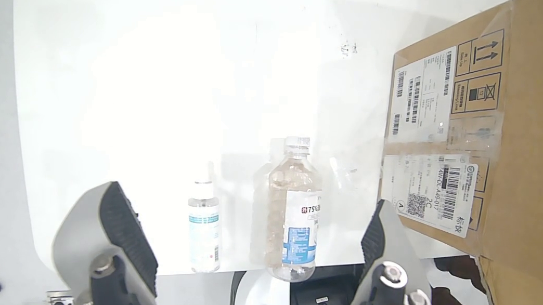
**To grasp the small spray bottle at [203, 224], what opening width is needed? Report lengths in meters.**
About 0.037 meters, judging by the image.

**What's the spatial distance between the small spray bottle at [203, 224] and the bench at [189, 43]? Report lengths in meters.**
The distance is about 0.220 meters.

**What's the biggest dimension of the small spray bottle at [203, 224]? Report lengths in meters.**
Approximately 0.131 meters.

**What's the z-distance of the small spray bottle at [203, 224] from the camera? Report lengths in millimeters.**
That's 302 millimeters.

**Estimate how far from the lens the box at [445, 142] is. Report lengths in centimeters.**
The depth is 26.3 centimeters.

